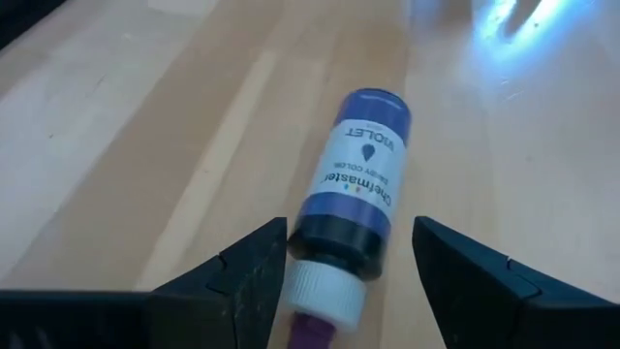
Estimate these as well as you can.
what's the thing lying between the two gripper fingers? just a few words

a small bottle of food coloring

Looking at this photo, what's the depth of the violet food coloring bottle at x=354, y=189? In cm, please. No need to be exact. Use a full sentence.

Seen from the camera, the violet food coloring bottle at x=354, y=189 lies at a depth of 11 centimetres.

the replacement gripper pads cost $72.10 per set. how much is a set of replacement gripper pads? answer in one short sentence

a set of replacement gripper pads costs $72.10.

Is pixel x=559, y=161 nearer the camera than pixel x=376, y=150, or is it the reverse? Use a full sentence.

Of pixel x=559, y=161 and pixel x=376, y=150, the one in front from the camera's view is pixel x=376, y=150.

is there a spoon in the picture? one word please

no

which one is more distant pixel x=111, y=195 or pixel x=454, y=309
Use a full sentence.

Comparing pixel x=111, y=195 with pixel x=454, y=309, the object at greater depth is pixel x=111, y=195.

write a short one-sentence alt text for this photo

a black gripper reaches toward a small labeled bottle on a light wooden surface.

